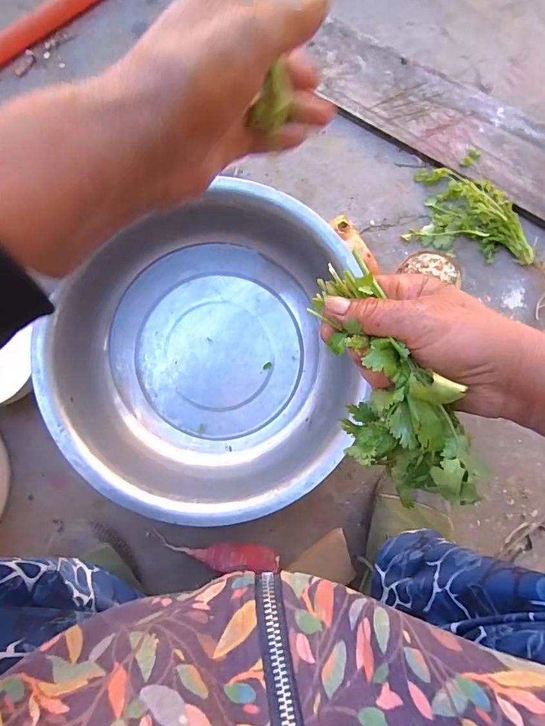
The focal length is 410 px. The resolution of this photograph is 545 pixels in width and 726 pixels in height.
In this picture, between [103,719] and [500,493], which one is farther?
[500,493]

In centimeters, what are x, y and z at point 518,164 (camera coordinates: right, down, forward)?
(30.6, -24.7, 50.5)

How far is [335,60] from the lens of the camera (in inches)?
21.57

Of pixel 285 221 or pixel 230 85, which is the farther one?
pixel 285 221

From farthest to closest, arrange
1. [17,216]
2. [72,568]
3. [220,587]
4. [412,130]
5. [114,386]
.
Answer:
[412,130] > [114,386] > [72,568] > [220,587] > [17,216]

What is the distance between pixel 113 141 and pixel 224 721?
22.5 cm

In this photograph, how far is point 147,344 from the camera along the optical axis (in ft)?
1.645

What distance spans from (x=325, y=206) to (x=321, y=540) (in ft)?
1.355

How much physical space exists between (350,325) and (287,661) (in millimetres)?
173

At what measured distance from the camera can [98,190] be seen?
0.155 m

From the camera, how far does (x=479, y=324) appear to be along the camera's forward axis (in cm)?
21.6

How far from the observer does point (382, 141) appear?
0.533m

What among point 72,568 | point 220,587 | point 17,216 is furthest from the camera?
point 72,568

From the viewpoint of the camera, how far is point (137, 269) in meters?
0.476

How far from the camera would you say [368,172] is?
52.8 cm

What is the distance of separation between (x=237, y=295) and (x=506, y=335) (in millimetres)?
341

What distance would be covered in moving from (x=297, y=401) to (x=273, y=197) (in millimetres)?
229

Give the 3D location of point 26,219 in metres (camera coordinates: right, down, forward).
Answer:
(-0.087, -0.050, 0.143)

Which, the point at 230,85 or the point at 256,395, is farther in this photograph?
the point at 256,395

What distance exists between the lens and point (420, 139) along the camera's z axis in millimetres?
522

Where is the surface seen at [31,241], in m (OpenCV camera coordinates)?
(-0.087, -0.044, 0.147)

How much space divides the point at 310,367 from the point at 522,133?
0.396m

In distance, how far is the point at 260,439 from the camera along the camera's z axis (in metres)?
0.487
